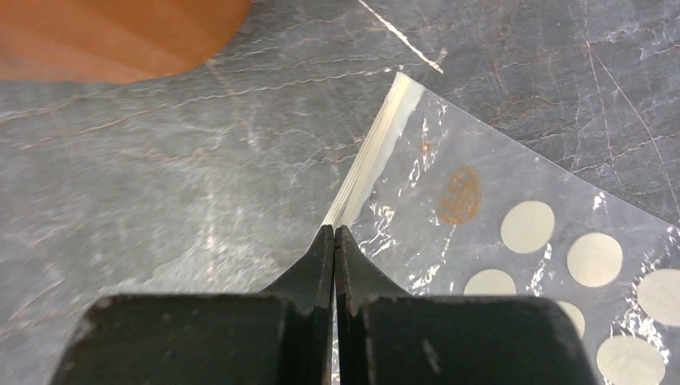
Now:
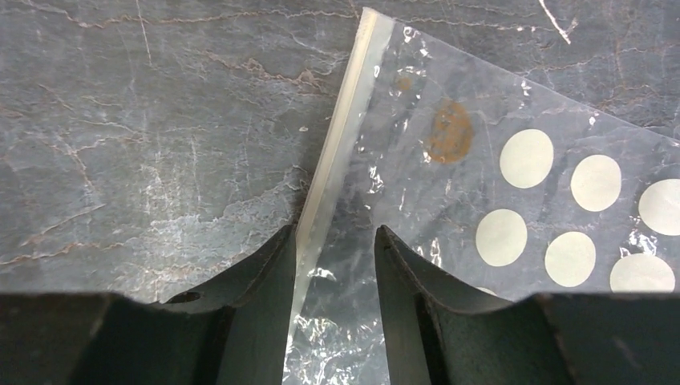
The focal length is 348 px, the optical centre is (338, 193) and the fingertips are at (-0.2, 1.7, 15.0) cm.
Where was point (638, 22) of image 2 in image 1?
[514, 36]
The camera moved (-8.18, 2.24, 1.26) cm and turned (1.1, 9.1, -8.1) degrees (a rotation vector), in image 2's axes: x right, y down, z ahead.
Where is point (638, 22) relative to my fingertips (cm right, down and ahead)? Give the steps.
Same point in image 1: (514, 36)
Lens distortion: small
Without the rotation = (514, 36) rotated by (-1.1, -9.1, 8.1) degrees = (466, 75)
Disparity in x = 466 - 638 = -172 px
Pixels from centre = 466 - 338 = 128 px
Depth = (focal length * move right - pixels from centre * move ahead) / disparity = (348 * (-8.18) - 128 * 1.26) / (-172) = (-2846.64 - 161.28) / (-172) = -3007.92 / (-172) = 17.5 cm
Right of the camera ~ 15.3 cm
Down from the camera ~ -8.7 cm
From the fingertips = (right, down, depth) - fingertips = (15.3, -8.7, 17.5) - (-0.2, 1.7, 15.0) = (15.5, -10.4, 2.5) cm
Between the fingers? no
